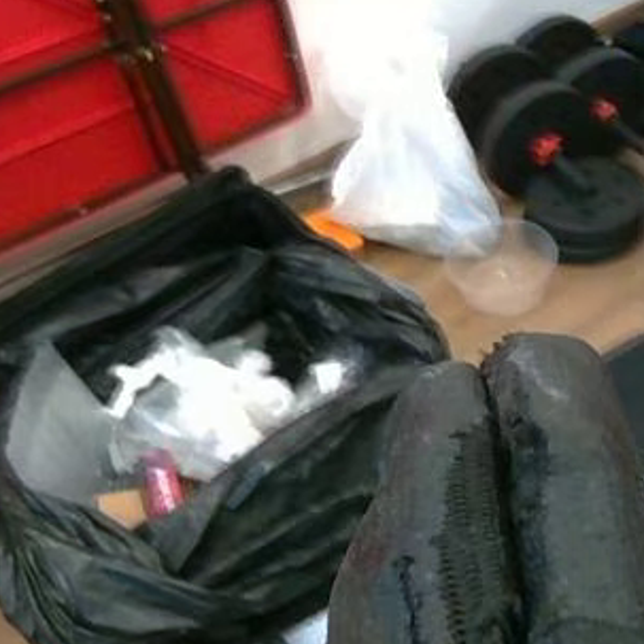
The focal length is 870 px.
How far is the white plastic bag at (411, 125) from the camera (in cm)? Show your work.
Real size: about 33.4 cm
Endpoints: (407, 35), (417, 249)
Size in pixels = sqrt((417 - 407)^2 + (249 - 35)^2) = 214 px
Depth = focal length * real size / size in pixels = 870 * 33.4 / 214 = 135.8 cm
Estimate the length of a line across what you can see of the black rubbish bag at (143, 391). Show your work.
Real size: about 46.1 cm
Endpoints: (73, 258), (271, 631)
Size in pixels = sqrt((271 - 73)^2 + (631 - 258)^2) = 422 px
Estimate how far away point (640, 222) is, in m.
1.307
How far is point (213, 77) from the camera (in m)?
1.269
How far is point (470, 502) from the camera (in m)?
0.072
